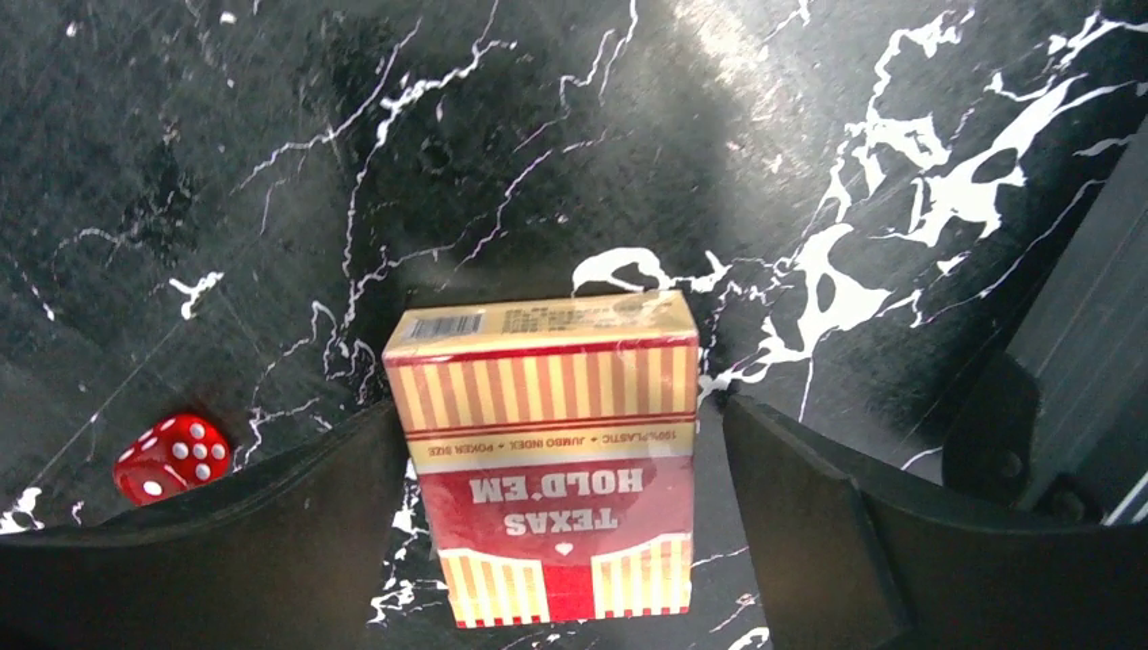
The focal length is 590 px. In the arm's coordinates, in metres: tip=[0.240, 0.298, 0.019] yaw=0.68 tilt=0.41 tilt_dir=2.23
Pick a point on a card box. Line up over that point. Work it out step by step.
Card box: at (555, 461)
Going straight down, the gripper lands at: (567, 406)
Error right in the picture ≈ -0.003 m
Error up in the picture ≈ -0.002 m
Picture right, in the arm's axes = (cos(yaw), sin(yaw)) = (cos(0.68), sin(0.68)) = (0.778, 0.629)
Picture up, in the arm's axes = (-sin(yaw), cos(yaw)) = (-0.629, 0.778)
Move = error right × picture right + error up × picture up = -0.003 × (0.778, 0.629) + (-0.002) × (-0.629, 0.778) = (-0.001, -0.003) m
Target = tip + move = (0.240, 0.298) + (-0.001, -0.003) = (0.239, 0.295) m
Length of the move = √((-0.001)² + (-0.003)²) = 0.003 m
Lined up to begin with (within 0.02 m)? 0.003 < 0.02, so yes
